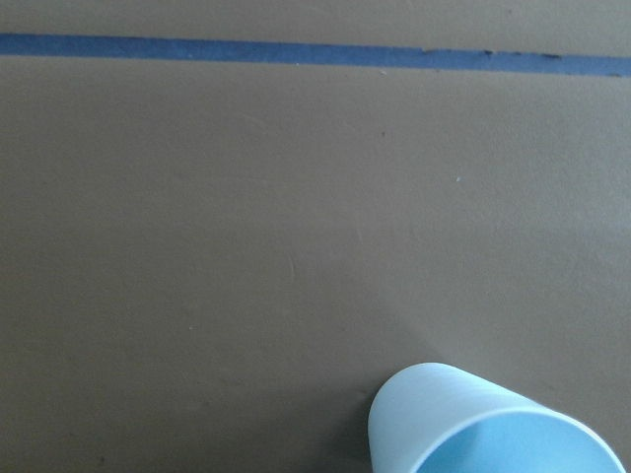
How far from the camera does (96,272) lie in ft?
0.677

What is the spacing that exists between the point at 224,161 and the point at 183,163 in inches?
0.72

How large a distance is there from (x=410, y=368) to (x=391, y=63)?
14.4 cm

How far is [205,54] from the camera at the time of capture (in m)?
0.211

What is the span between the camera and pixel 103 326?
0.677ft

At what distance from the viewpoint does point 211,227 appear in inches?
8.28

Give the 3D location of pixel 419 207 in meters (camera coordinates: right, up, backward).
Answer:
(0.049, 0.015, -0.218)

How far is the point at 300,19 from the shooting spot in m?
0.214

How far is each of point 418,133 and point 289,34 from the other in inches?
2.99

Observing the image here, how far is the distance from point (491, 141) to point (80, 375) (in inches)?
8.64

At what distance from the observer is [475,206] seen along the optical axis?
0.220m

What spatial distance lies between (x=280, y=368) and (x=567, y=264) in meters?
0.147

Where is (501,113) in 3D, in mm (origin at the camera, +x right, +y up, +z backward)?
(89, 61, -221)

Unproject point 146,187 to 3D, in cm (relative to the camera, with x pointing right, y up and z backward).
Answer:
(-7.7, 2.3, -20.8)

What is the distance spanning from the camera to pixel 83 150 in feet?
0.677

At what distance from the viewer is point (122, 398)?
0.207m

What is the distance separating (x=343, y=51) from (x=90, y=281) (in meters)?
0.157

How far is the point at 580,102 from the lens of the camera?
0.735ft
